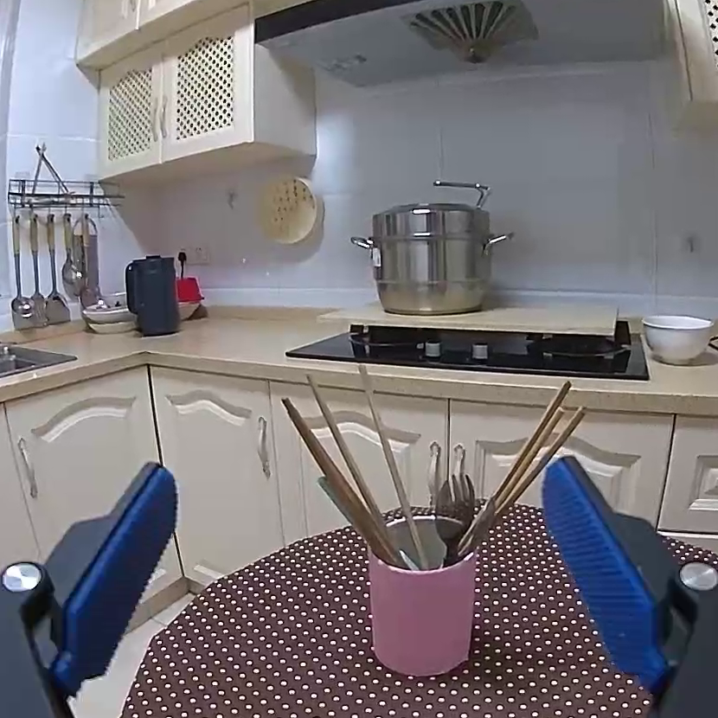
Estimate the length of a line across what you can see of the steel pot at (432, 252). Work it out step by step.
Actual size ≈ 28.8 cm
Edge pixels: (376, 284), (490, 229)
Size in the image = √((490 - 376)² + (284 - 229)²) = 127 px
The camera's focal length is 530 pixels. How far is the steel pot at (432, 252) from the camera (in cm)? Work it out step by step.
Depth = focal length × actual size / size in the image = 530 × 28.8 / 127 = 120.2 cm
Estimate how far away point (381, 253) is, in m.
1.205
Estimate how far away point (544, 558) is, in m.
0.493
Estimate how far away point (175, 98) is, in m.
1.496
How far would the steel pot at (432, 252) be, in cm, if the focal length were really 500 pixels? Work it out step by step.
Depth = focal length × actual size / size in the image = 500 × 28.8 / 127 = 113.4 cm
